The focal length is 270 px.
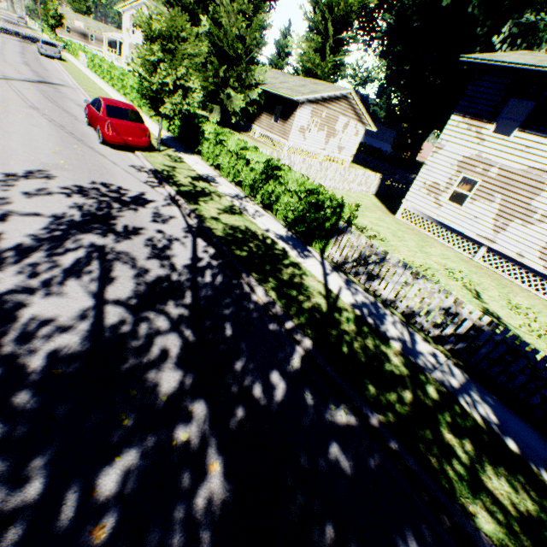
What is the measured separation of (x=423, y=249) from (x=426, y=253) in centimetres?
50

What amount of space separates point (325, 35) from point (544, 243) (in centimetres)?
2798

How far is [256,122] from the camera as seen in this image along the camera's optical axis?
28219mm

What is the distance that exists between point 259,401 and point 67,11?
107644 mm

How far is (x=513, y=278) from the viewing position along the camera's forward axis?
13461mm

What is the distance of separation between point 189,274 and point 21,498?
4175mm

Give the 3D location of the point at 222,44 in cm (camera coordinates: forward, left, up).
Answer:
(2320, 431, 1947)

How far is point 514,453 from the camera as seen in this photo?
183 inches

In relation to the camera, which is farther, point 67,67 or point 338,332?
point 67,67

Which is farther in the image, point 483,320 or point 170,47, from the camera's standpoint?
point 170,47

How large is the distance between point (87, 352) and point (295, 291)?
14.1ft

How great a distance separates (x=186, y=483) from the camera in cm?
303

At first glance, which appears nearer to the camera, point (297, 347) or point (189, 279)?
point (297, 347)

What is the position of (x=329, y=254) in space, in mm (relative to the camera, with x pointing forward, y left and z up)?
(9375, -1919, 659)

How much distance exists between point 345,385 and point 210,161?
12451 mm

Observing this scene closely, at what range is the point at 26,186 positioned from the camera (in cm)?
709

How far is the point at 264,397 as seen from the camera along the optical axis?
4.19 meters

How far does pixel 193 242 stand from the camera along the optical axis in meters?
7.38

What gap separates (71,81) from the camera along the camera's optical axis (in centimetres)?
2288

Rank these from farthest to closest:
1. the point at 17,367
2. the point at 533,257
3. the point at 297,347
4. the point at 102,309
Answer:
the point at 533,257 → the point at 297,347 → the point at 102,309 → the point at 17,367

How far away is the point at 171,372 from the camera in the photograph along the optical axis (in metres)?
4.06

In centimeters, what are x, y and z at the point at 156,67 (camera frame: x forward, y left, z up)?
(1109, 473, 834)

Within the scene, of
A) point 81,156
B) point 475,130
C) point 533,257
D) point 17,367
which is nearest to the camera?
point 17,367
